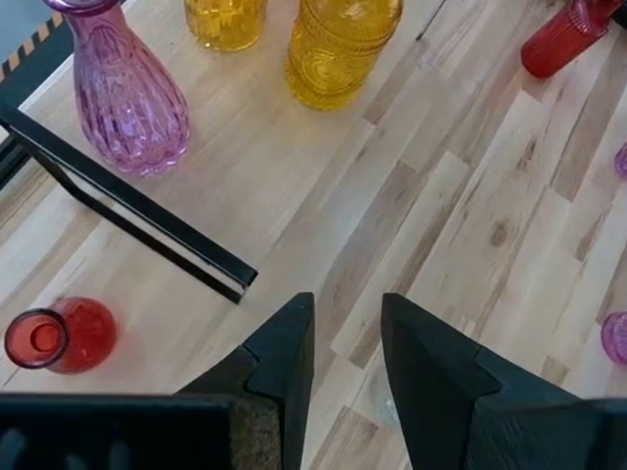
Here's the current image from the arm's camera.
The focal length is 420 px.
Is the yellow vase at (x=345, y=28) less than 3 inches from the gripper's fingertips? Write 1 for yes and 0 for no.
0
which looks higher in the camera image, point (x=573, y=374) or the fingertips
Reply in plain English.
The fingertips are higher in the camera image.
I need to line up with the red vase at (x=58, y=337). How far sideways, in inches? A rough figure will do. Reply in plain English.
The lateral offset of the red vase at (x=58, y=337) from the gripper fingertips is 8 inches left.
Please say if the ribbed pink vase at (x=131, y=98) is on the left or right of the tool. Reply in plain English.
For alignment with the ribbed pink vase at (x=131, y=98), the direction of travel is left.
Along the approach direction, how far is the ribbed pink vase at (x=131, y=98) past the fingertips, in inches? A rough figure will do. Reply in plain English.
The fingertips would draw even with the ribbed pink vase at (x=131, y=98) after a forward move of 6 inches.
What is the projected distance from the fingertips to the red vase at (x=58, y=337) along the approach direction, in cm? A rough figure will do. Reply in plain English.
The red vase at (x=58, y=337) lies ahead of the gripper tips, along the gripper axis, by 17 centimeters.
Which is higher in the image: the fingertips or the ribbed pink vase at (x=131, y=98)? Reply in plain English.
The ribbed pink vase at (x=131, y=98) is higher in the image.
